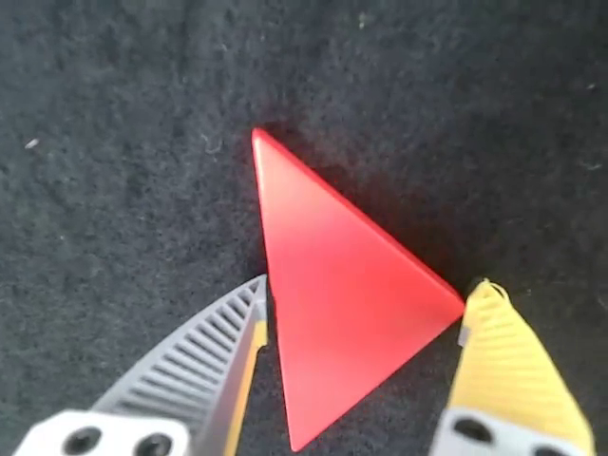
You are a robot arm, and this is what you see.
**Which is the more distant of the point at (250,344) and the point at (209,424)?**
The point at (250,344) is farther.

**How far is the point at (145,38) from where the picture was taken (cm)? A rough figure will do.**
Somewhere near 9 centimetres.

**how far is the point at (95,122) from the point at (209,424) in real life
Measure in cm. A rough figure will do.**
Somewhere around 7 centimetres.

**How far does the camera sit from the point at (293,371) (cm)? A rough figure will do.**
I'd say 12 centimetres.

